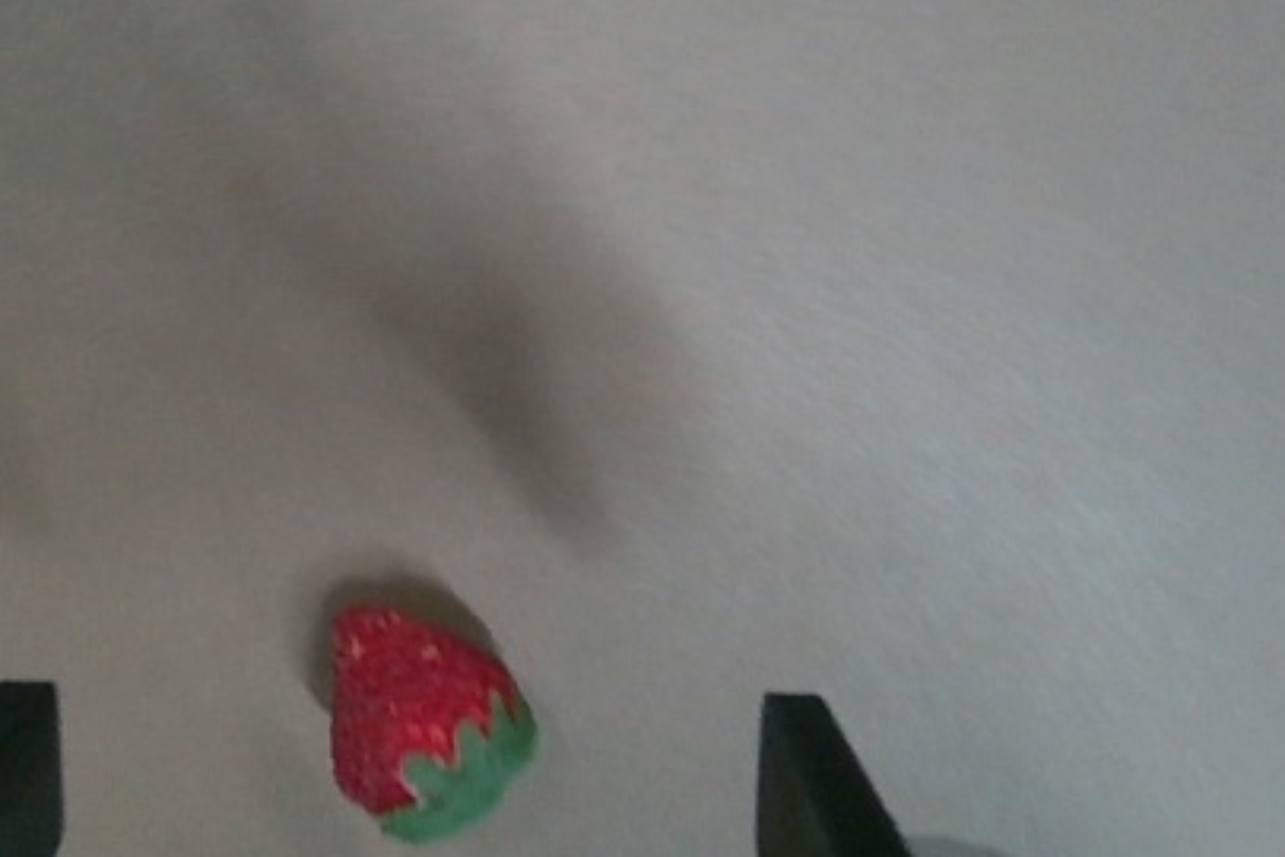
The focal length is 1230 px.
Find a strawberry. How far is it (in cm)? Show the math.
Position in the image: (423, 725)
Edges: (431, 622), (437, 840)
Apparent size = sqrt((437 - 431)**2 + (840 - 622)**2) = 218 px
Real size ~ 3.3 cm
Distance from the camera = focal length * real size / apparent size = 1230 * 3.3 / 218 = 18.6 cm
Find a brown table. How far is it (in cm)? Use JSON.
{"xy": [893, 4], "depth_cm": 18.2}
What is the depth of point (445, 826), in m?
0.191
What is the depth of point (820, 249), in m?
0.189
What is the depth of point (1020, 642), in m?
0.201
